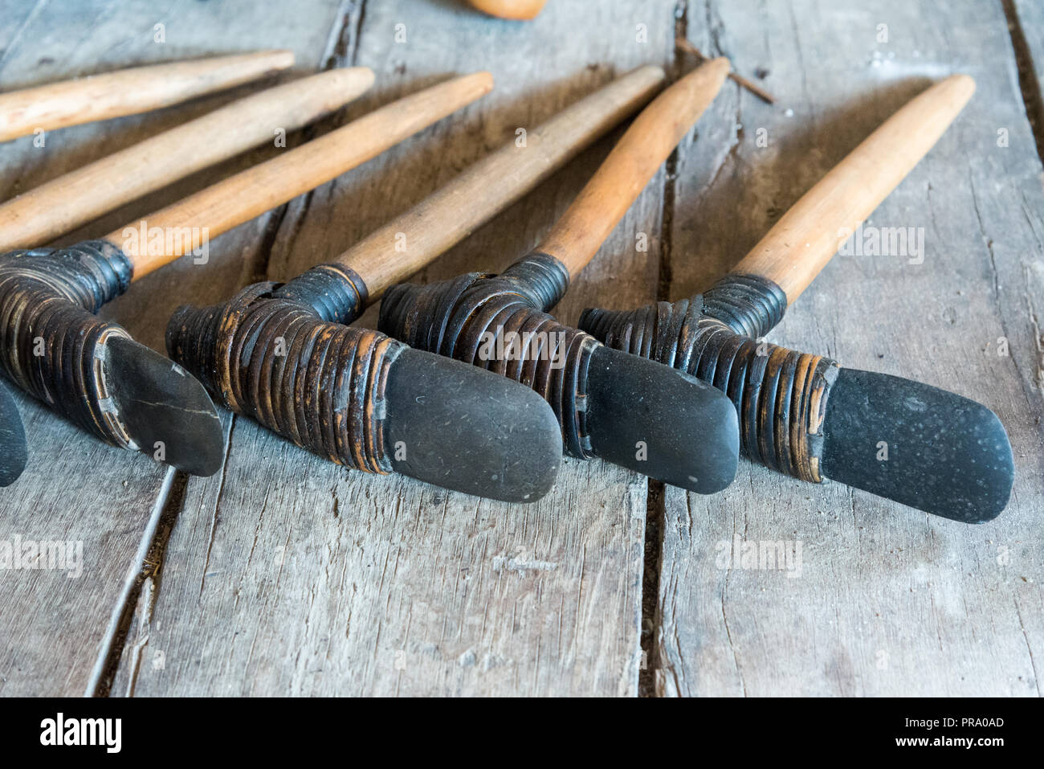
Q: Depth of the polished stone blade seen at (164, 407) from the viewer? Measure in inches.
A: 33.6 in
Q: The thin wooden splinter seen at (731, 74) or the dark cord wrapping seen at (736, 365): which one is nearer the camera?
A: the dark cord wrapping
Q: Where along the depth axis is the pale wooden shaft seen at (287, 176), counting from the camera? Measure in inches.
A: 44.0 in
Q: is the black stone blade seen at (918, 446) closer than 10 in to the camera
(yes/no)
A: no
